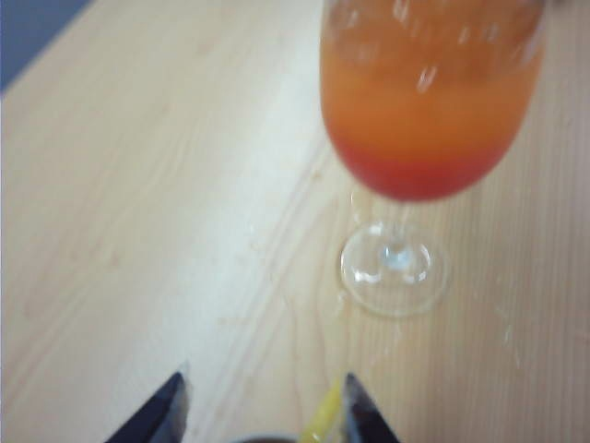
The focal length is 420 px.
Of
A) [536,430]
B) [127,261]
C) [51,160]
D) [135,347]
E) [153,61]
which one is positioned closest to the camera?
[536,430]

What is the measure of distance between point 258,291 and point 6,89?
38.2 cm

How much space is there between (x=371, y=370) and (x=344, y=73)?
0.180 m

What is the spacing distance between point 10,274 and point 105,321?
0.313ft

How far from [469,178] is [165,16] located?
0.469 metres

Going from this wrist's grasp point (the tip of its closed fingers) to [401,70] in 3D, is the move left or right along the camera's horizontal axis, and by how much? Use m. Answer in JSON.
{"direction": "right", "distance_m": 0.038}

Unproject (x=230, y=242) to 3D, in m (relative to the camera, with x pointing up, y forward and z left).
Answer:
(-0.015, 0.311, 0.054)

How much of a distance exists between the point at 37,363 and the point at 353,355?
8.14 inches

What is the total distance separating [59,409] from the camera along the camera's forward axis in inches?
10.17

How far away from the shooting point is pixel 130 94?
1.384 feet

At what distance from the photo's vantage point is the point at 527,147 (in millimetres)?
330

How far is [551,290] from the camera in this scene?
266mm

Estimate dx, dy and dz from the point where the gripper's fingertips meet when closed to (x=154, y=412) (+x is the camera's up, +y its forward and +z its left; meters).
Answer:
(0.001, -0.013, 0.020)

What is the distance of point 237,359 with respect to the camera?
263 millimetres

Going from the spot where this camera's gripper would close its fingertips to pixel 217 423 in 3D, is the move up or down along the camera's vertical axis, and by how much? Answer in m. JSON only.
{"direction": "down", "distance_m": 0.078}

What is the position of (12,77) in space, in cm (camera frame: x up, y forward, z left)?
(15.9, 46.0, 31.9)

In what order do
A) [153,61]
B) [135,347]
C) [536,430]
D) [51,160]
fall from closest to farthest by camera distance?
1. [536,430]
2. [135,347]
3. [51,160]
4. [153,61]

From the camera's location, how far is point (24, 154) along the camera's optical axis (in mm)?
390

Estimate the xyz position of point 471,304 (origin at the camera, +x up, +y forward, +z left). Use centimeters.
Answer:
(-5.2, 26.6, -10.7)

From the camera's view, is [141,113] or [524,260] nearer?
[524,260]

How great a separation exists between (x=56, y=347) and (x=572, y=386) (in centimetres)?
31.8

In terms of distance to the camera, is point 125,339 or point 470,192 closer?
point 125,339

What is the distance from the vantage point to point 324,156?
13.71 inches

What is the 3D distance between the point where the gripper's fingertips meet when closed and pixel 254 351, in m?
0.176

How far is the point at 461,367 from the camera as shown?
0.807 feet

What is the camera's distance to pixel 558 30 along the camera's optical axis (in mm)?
403

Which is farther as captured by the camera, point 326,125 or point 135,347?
point 135,347
